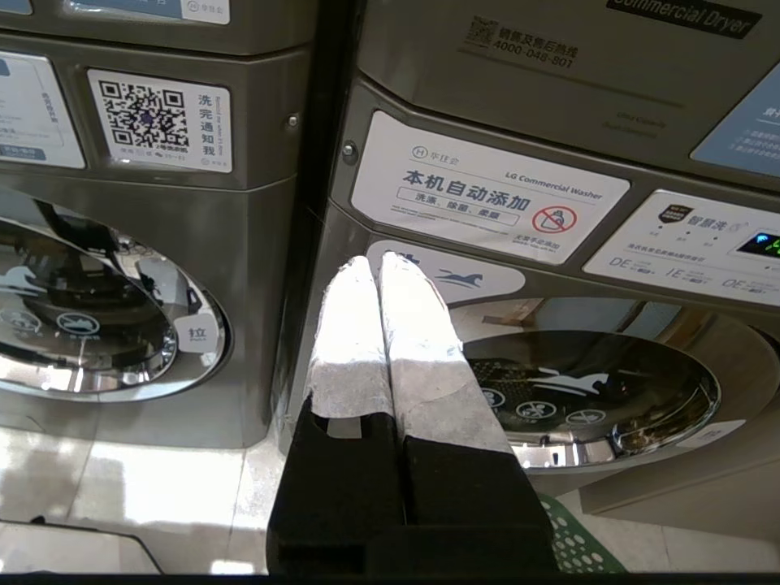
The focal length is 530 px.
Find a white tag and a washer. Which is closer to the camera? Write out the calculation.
White tag: at (455, 189), depth ≈ 40.4 cm
Washer: at (50, 236), depth ≈ 53.8 cm
Depths: 40.4 < 53.8
Answer: white tag
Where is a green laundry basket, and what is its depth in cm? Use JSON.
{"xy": [585, 557], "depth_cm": 92.4}
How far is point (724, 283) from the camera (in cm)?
45.1
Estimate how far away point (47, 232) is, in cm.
53.2
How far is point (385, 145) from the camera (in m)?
0.386
